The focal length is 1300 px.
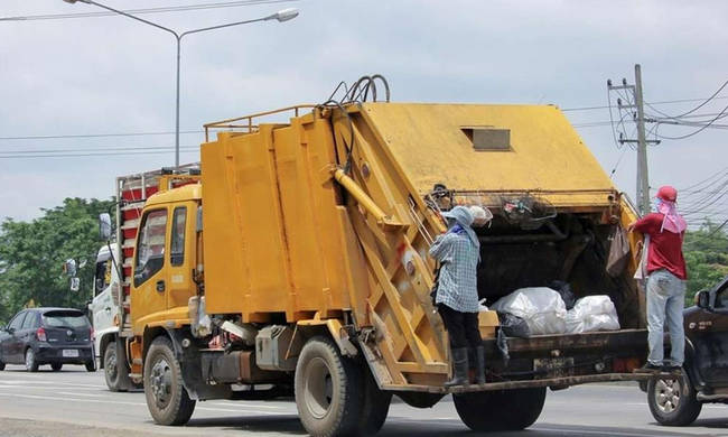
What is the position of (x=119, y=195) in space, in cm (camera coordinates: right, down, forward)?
(-390, -37, 2075)

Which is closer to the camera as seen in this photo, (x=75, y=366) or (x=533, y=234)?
(x=533, y=234)

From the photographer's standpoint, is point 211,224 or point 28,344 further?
point 28,344

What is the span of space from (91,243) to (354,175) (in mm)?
50537

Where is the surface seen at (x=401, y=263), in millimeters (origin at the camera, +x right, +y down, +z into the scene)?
(318, 385, 11055)

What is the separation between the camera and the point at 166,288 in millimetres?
14867

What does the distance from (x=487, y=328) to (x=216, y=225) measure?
379 cm

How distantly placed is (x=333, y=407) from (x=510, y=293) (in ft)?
6.37

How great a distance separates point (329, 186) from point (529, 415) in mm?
3329

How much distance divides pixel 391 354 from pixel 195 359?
11.8 ft

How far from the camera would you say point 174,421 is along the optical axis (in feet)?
46.5

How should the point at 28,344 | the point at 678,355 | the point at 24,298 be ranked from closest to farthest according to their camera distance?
the point at 678,355, the point at 28,344, the point at 24,298

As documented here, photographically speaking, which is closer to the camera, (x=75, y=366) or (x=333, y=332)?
(x=333, y=332)

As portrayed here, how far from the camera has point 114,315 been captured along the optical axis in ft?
73.3

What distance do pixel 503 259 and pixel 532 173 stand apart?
84 cm

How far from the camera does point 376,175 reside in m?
11.3

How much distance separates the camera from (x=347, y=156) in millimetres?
11672

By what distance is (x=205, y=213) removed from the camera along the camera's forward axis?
532 inches

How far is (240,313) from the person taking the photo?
43.1ft

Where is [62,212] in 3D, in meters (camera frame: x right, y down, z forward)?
(-14.71, -0.30, 63.53)

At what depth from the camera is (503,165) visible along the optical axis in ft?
38.3

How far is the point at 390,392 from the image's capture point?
11.5 metres

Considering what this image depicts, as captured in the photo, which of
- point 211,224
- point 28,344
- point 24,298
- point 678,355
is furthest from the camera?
point 24,298
